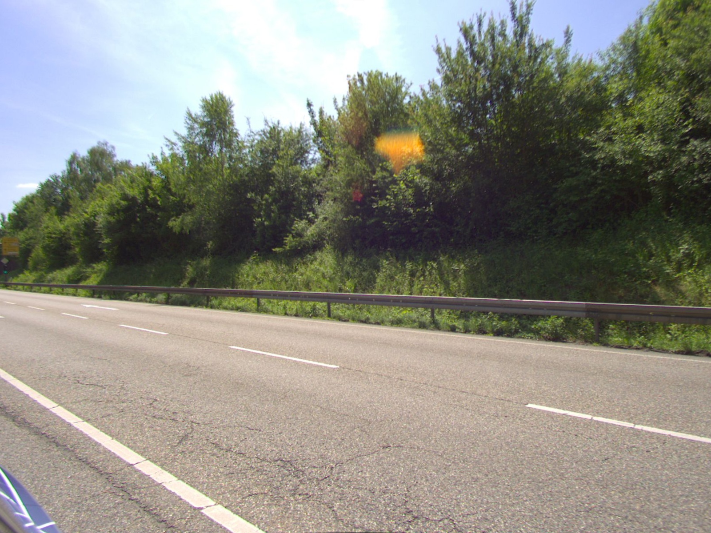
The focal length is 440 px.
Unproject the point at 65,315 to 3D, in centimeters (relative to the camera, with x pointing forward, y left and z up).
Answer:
(1643, 1064, -174)

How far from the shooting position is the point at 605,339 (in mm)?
9048

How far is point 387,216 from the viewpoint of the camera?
56.4ft

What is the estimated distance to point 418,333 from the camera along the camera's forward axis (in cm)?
1019

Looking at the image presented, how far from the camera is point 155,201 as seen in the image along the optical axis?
29.4m

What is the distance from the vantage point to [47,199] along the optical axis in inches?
2792

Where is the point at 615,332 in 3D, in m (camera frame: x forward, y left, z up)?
(9.22, -5.45, -1.35)

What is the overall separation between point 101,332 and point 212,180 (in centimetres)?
1699

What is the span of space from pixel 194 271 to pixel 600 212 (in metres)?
20.5

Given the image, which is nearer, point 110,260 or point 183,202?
point 183,202

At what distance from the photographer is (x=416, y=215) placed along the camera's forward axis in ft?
52.7

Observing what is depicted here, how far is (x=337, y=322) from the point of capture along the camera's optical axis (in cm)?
1273

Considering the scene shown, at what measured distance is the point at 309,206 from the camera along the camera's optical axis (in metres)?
23.5

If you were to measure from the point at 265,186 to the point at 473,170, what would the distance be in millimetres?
13157

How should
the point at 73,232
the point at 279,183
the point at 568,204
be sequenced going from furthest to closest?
the point at 73,232, the point at 279,183, the point at 568,204

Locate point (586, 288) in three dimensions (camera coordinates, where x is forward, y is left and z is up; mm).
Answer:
(10819, -5697, -533)

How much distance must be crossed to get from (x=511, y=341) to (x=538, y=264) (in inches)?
155

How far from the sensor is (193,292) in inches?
811

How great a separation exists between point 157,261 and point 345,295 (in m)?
21.9

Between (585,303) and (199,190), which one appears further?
(199,190)

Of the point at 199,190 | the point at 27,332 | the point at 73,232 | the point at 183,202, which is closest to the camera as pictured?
the point at 27,332

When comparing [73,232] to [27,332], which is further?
[73,232]

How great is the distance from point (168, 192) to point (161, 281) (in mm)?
7342
